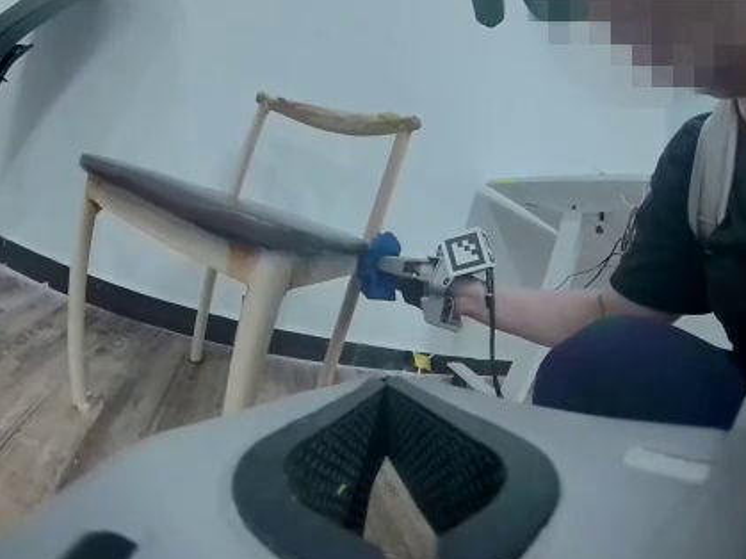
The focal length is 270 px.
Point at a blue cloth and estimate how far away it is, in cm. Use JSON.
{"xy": [378, 283], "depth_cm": 45.9}
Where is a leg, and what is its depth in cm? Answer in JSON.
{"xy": [271, 275], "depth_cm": 19.7}
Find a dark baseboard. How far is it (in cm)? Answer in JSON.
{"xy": [310, 348], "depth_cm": 80.7}
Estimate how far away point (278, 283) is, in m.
0.20
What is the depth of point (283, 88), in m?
0.68
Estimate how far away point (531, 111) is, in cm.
100.0
